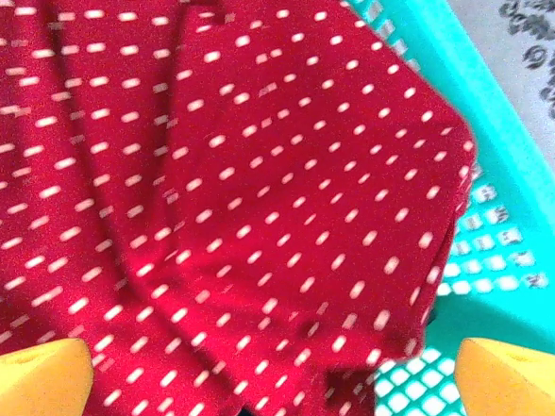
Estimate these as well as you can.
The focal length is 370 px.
- estimated depth of the surface at (217, 49): 133 mm.
- viewer distance to the red skirt at (254, 175): 139 mm.
- the surface at (406, 82) depth: 151 mm.
- true distance the surface at (313, 106) to the red skirt at (254, 175): 40 mm.
- the surface at (379, 307)–the surface at (36, 330) distance: 130 mm.
- estimated depth of the surface at (313, 106): 153 mm.
- measured depth of the surface at (379, 307): 131 mm.
- line length the surface at (217, 49) to the surface at (406, 82): 76 mm.
